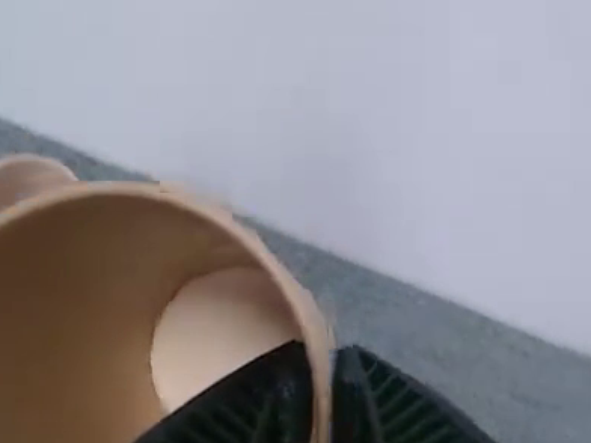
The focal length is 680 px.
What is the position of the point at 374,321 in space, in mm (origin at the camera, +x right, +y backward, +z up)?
(59, -508, -76)

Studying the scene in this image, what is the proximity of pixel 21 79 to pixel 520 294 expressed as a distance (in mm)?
419

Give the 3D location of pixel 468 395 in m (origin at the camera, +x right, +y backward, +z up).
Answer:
(0.128, -0.496, -0.130)

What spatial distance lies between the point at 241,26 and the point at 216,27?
0.016 meters

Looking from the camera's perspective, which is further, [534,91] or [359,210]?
[359,210]

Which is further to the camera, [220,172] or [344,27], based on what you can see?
[220,172]

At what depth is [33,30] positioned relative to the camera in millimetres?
448

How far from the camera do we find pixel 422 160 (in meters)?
0.490

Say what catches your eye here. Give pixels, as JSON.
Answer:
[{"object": "paper cup", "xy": [65, 351]}]

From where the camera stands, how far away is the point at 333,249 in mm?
553

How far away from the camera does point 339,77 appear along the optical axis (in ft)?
1.484

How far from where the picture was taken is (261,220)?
0.538 meters

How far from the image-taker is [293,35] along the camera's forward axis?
17.14 inches

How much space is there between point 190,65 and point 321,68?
0.280 ft

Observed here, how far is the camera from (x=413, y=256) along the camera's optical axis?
0.555m

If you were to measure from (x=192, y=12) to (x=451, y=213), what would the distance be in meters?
0.238

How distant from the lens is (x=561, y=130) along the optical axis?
1.519 feet
